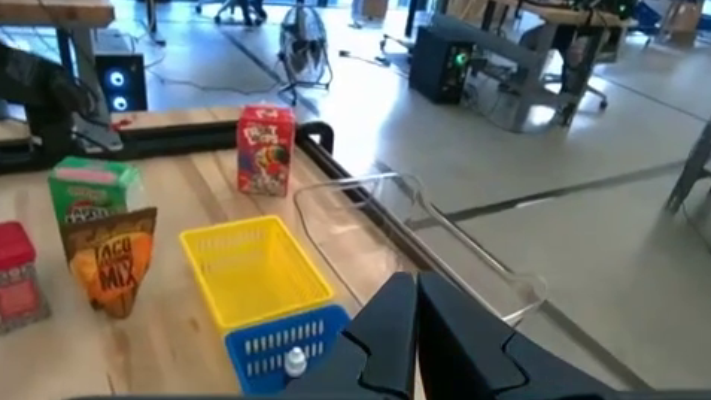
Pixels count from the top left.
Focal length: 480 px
The spot at column 100, row 369 lies at roughly 1.4 feet from the camera.
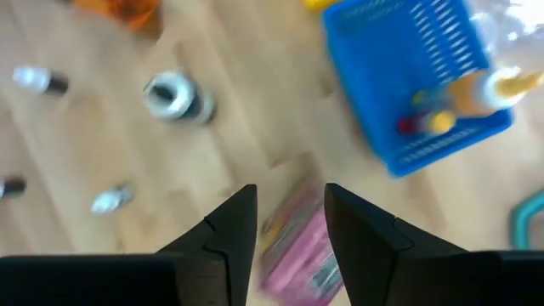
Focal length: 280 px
The spot at column 34, row 29 lies at roughly 0.9 feet from the camera.
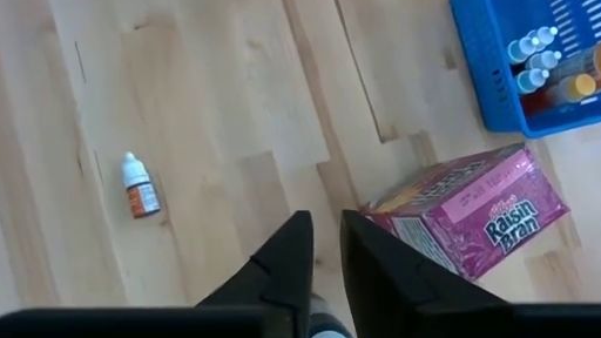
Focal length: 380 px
The spot at column 506, row 109 lies at roughly 0.9 feet from the camera.
